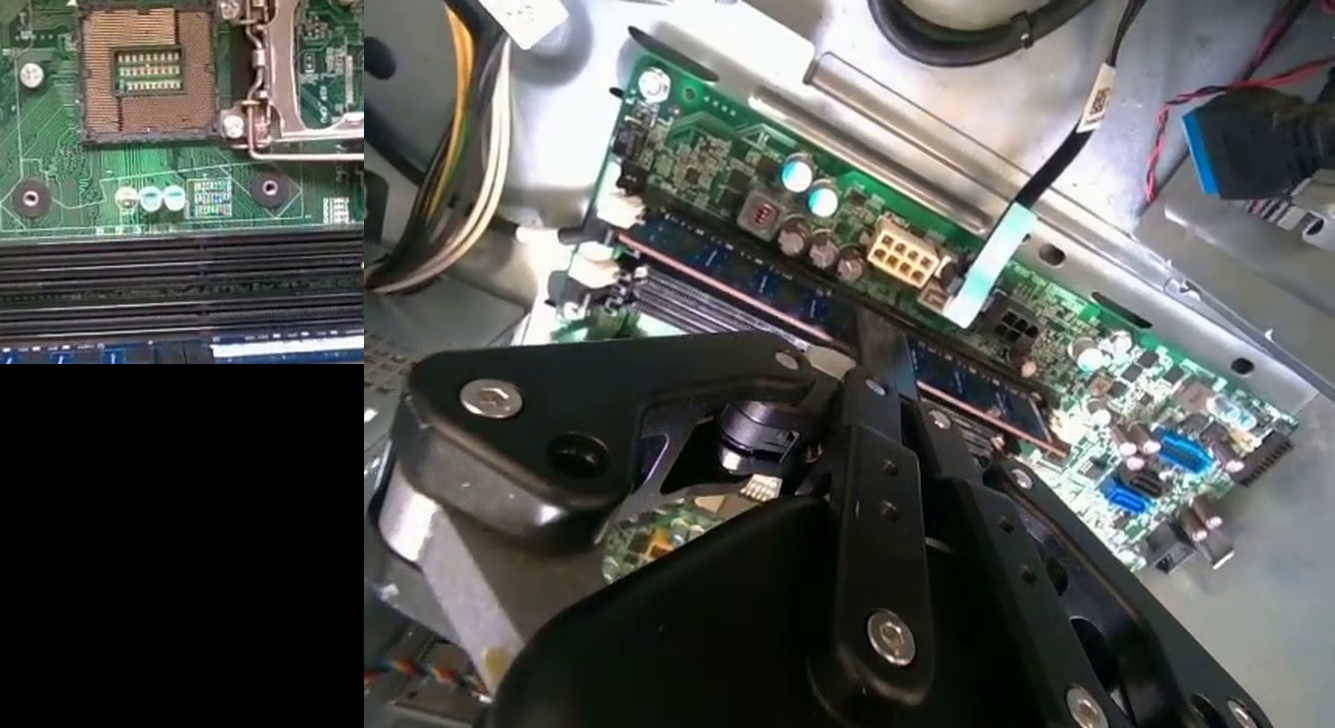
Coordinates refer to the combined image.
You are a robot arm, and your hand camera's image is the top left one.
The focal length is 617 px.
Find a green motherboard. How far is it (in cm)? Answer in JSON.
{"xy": [30, 173], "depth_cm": 19.2}
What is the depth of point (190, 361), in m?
0.162
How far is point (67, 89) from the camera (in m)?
0.190
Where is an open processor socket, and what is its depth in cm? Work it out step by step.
Pixel: (142, 69)
Opposite edges: (146, 6), (150, 140)
Size in pixels = sqrt((150 - 146)^2 + (140 - 6)^2) = 134 px
Actual size: about 4.1 cm
Distance from the camera = focal length * actual size / size in pixels = 617 * 4.1 / 134 = 18.9 cm
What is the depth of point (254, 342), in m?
0.182
